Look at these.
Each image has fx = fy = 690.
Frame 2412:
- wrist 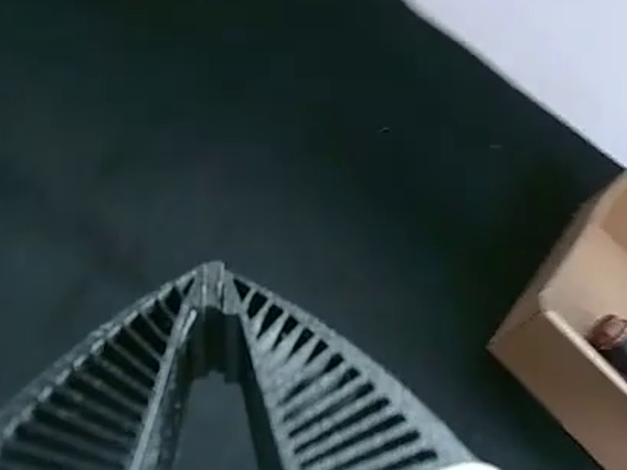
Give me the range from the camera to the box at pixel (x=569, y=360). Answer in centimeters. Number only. 34.1
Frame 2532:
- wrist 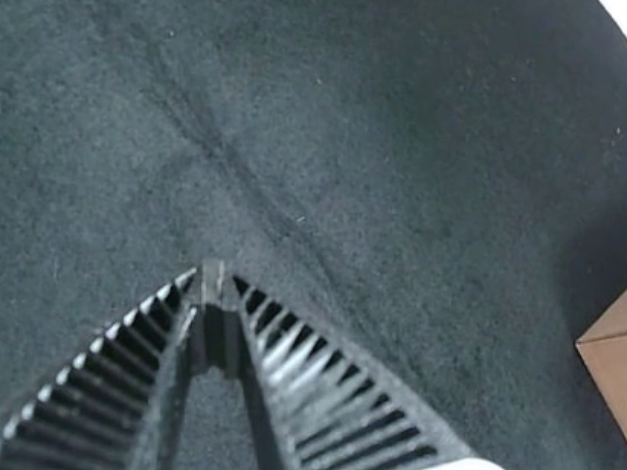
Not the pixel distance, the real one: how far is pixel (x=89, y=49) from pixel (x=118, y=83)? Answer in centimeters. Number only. 1.8
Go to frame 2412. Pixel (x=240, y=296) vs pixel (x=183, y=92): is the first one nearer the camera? yes
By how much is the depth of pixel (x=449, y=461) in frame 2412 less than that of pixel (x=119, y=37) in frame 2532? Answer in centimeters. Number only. 20.8
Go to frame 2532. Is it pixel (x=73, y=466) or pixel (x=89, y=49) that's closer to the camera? pixel (x=73, y=466)
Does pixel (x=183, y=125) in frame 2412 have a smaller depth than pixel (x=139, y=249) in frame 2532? no
